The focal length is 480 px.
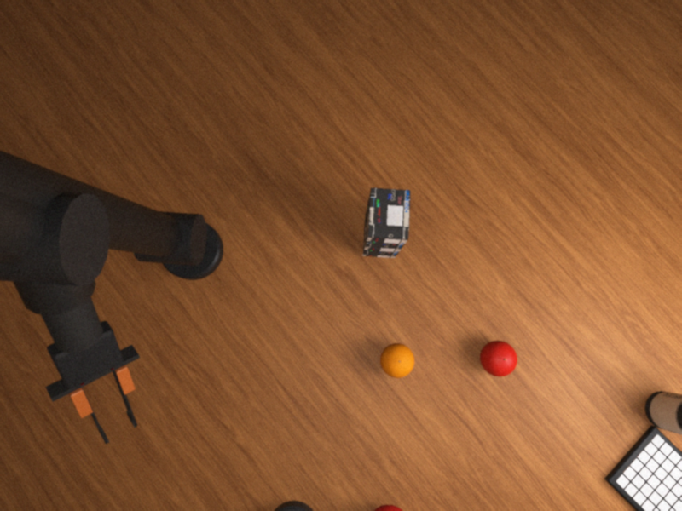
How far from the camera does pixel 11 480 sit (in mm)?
848

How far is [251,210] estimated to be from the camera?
92.7 centimetres

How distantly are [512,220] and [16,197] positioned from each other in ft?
2.63

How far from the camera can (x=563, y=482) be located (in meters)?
0.85

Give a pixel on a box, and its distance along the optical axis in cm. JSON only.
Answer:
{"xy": [386, 222], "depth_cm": 73.0}

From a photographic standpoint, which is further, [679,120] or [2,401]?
[679,120]

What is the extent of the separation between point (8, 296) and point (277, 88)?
64.7 centimetres

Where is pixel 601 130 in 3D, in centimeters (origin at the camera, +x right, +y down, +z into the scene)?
(51.7, -24.8, 95.4)

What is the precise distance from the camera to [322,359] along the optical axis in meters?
0.88

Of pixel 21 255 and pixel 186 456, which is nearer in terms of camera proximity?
pixel 21 255

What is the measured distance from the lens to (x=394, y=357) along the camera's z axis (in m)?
0.83

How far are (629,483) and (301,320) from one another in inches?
25.15

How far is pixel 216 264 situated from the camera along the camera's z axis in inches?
35.12

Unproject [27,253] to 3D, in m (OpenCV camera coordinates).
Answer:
(-0.260, -0.002, 0.398)

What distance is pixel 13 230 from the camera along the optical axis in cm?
36.9

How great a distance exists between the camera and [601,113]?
0.96 meters

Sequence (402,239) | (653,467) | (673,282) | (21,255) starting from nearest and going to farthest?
(21,255)
(402,239)
(653,467)
(673,282)

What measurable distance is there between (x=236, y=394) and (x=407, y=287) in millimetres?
371
